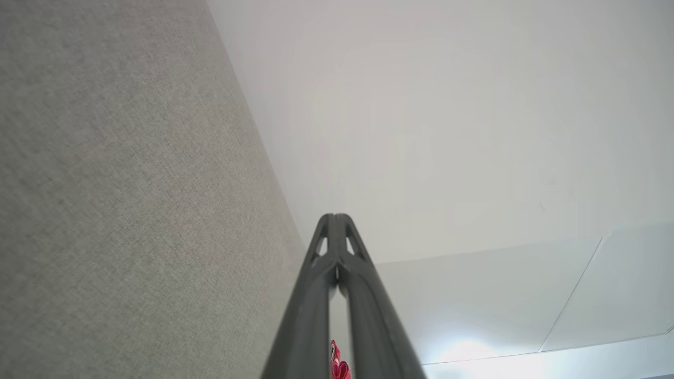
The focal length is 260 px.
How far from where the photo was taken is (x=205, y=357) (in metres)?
0.203

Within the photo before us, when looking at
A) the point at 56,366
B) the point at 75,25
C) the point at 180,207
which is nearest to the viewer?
the point at 56,366

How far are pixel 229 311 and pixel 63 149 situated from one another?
185mm

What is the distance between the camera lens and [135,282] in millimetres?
162

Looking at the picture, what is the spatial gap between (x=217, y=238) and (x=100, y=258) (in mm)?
107

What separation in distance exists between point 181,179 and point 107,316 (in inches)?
4.47

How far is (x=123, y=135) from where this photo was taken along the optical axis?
0.581ft

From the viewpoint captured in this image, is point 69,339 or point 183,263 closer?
point 69,339

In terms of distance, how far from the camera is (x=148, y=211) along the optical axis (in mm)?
184

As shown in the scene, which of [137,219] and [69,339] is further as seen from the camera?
[137,219]

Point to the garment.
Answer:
(337, 365)

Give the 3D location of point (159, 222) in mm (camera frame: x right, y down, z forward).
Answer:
(-131, 31, 190)

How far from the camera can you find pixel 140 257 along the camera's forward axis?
17.0 cm

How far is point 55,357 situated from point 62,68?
157mm

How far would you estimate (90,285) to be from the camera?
0.137 m

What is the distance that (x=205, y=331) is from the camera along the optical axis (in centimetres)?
20.9

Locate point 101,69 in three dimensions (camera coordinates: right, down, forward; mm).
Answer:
(-159, -77, 169)

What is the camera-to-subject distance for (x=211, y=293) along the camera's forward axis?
0.226 m
